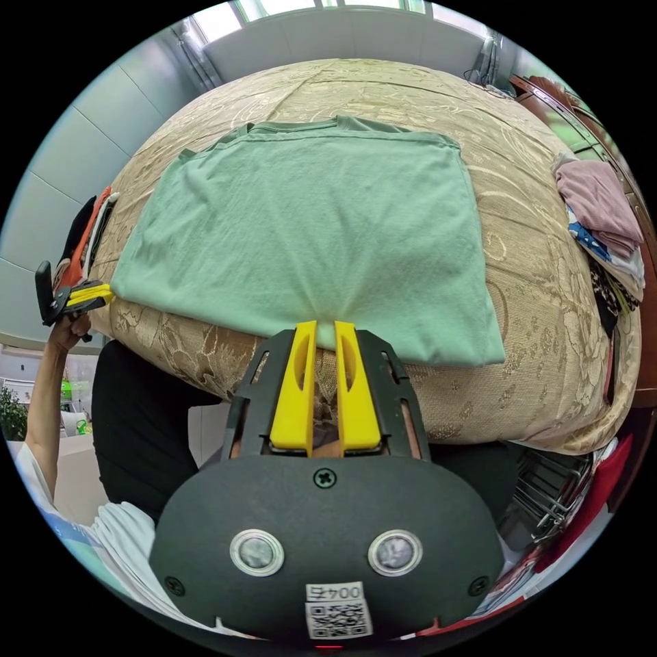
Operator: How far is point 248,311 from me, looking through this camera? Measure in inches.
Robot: Approximately 7.3 in
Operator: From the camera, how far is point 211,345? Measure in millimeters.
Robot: Approximately 200 mm
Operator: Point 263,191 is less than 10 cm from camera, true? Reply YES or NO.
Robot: NO
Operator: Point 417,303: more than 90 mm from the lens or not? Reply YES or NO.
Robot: YES
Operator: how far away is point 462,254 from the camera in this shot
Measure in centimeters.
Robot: Approximately 15.6 cm
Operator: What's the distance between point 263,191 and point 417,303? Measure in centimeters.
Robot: Approximately 25.7 cm
